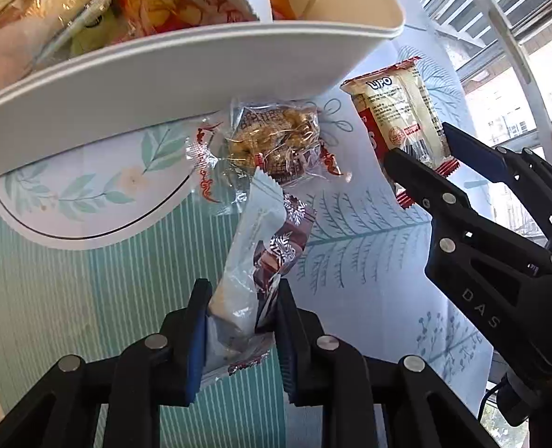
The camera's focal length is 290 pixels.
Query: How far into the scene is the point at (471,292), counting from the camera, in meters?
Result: 0.075 m
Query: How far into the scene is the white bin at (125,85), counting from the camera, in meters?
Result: 0.091 m
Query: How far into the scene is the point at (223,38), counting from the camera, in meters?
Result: 0.080 m
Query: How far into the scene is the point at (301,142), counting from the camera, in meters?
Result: 0.136 m
